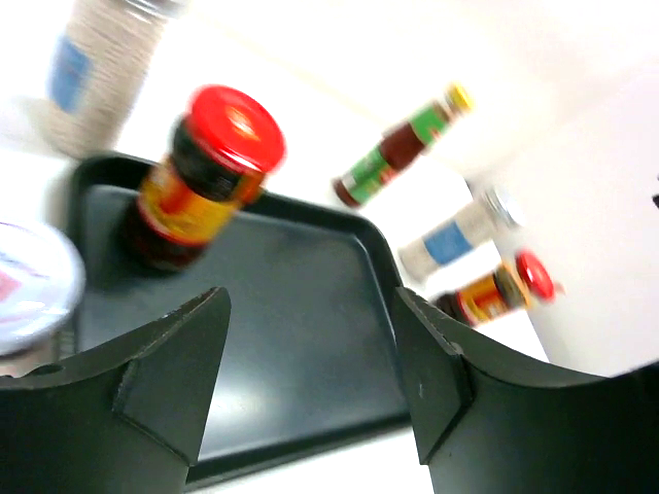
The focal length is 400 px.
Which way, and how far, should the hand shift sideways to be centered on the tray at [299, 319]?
Left by 1.6cm.
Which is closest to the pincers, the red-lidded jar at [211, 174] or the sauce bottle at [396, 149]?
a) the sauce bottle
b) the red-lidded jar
b
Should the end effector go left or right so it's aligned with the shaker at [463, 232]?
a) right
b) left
a
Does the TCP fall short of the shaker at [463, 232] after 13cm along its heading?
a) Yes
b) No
a
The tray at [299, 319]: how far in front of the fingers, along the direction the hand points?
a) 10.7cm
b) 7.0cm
a
